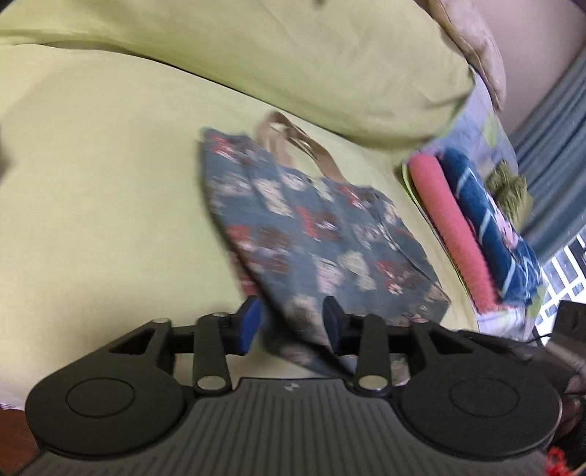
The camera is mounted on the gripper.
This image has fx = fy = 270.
[request] Checking: how far is the yellow-green sheeted bed at column 91, row 190 from my camera right now?
[reply] 7.8 in.
[request] Work out how far the spot at column 350, row 172 is from the camera's viewpoint.
[reply] 21.8 in.
[request] Quick one: the spot at column 218, row 83 nearer the lens than the spot at column 378, row 119? Yes or no?
[reply] Yes.
[request] How much more remote from the camera is the spot at column 335, row 136 than the spot at column 153, row 339?
[reply] 23.7 in.
[request] depth from camera for the matching pillow at column 257, row 47
[reply] 18.5 in.
